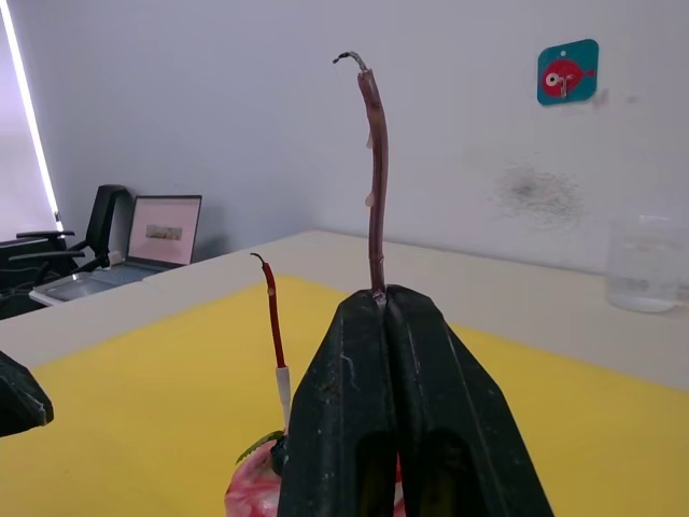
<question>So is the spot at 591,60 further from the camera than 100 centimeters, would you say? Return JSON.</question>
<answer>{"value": false}</answer>
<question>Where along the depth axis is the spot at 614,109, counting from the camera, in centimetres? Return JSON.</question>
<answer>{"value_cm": 51.8}</answer>
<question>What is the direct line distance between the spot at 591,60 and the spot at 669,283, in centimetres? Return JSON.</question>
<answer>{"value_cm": 28.9}</answer>
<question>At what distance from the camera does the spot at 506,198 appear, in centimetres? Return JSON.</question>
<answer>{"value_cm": 64.1}</answer>
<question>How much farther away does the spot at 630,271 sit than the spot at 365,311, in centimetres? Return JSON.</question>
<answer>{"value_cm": 38.1}</answer>
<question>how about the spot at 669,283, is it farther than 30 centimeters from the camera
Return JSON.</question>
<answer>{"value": true}</answer>
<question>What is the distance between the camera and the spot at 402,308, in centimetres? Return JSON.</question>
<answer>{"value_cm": 8.1}</answer>
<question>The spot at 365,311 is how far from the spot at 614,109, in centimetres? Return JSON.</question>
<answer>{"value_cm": 58.2}</answer>
